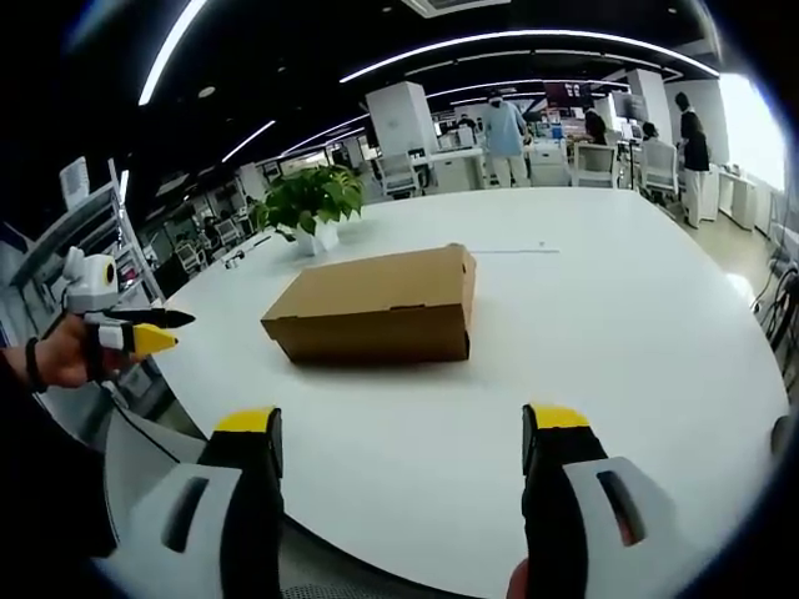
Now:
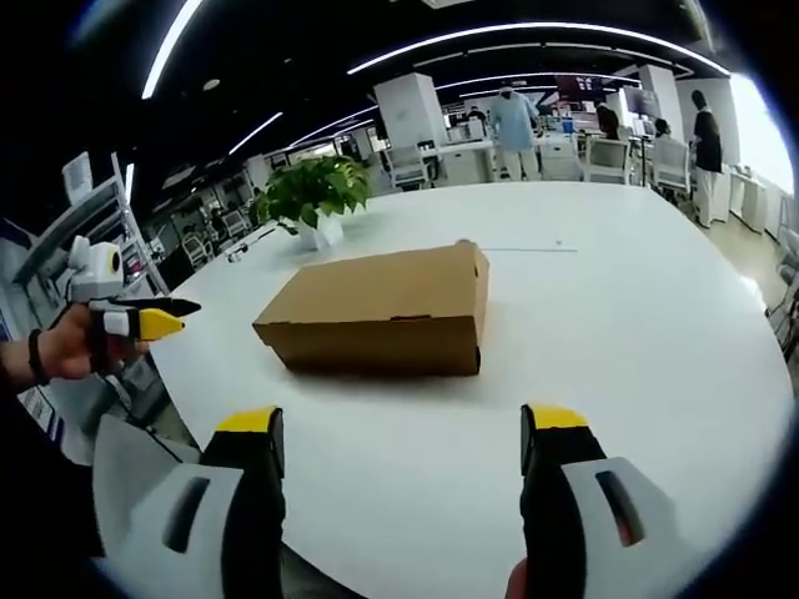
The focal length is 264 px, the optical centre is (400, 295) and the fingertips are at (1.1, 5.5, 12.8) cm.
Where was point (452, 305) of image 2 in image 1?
[444, 296]
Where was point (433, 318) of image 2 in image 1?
[427, 307]
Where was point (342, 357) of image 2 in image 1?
[344, 348]
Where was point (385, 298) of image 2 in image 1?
[383, 293]
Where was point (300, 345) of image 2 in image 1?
[303, 338]
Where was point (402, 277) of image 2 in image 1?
[398, 275]
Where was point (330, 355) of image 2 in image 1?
[332, 346]
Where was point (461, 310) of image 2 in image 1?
[452, 299]
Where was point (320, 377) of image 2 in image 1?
[323, 368]
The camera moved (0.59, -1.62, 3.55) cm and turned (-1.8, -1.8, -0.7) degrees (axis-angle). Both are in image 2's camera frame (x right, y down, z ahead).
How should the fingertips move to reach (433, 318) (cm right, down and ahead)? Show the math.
Same point in image 1: (427, 307)
Lens distortion: small
With the camera's turn undone = (427, 307) rotated by (1.8, 1.8, 0.7) degrees = (435, 299)
Shift in y = 299 - 318 = -19 px
Pixels from centre = 299 - 295 = 4 px
Depth = (focal length * move down - pixels from centre * move ahead) / shift = (264 * (-1.62) - 4 * 3.55) / (-19) = (-427.68 - 14.2) / (-19) = -441.88 / (-19) = 23.3 cm
Right of the camera = (x - centre x) * depth / focal length = (433 - 400) * 23.3 / 264 = 2.9 cm
Down from the camera = (y - centre y) * depth / focal length = (318 - 295) * 23.3 / 264 = 2.0 cm
From the fingertips = (right, down, depth) - fingertips = (2.9, 2.0, 23.3) - (1.1, 5.5, 12.8) = (1.8, -3.5, 10.5) cm
Is that point where the fingertips would close? no
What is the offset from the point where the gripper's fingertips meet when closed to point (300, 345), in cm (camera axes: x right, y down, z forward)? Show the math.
Same point in image 1: (303, 338)
Lens distortion: small
With the camera's turn undone = (303, 338) rotated by (1.8, 1.8, 0.7) degrees = (312, 328)
Shift in y = 328 - 345 = -17 px
Pixels from centre = 328 - 295 = 33 px
Depth = (focal length * move down - pixels from centre * move ahead) / shift = (264 * (-1.62) - 33 * 3.55) / (-17) = (-427.68 - 117.15) / (-17) = -544.83 / (-17) = 32.0 cm
Right of the camera ≈ -13.1 cm
Down from the camera ≈ 6.5 cm
From the fingertips = (right, down, depth) - fingertips = (-13.1, 6.5, 32.0) - (1.1, 5.5, 12.8) = (-14.2, 1.0, 19.2) cm
Is that point where the fingertips would close? no
